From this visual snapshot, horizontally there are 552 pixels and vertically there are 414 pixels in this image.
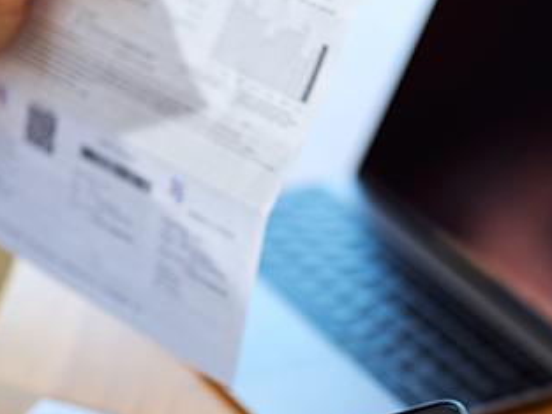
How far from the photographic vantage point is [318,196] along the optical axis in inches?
58.5

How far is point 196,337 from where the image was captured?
3.86ft

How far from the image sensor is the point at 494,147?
136 centimetres

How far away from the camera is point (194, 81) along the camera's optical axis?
1097 millimetres

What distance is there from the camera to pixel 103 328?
1.29m

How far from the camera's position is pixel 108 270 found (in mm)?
1205

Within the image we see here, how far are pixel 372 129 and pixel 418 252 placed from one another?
16 cm

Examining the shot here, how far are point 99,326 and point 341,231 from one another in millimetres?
222

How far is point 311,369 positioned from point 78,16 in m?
0.27

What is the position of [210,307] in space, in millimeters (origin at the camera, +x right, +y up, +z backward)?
(-37, -55, -1152)

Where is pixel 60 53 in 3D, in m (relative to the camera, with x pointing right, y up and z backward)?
(-0.12, 0.09, -1.17)

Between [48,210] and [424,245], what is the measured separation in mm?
297

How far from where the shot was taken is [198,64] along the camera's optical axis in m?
1.09

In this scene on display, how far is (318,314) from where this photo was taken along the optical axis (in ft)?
4.39

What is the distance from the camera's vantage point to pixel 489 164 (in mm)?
1366

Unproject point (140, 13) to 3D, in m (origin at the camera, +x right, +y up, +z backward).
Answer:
(-0.07, 0.10, -1.12)
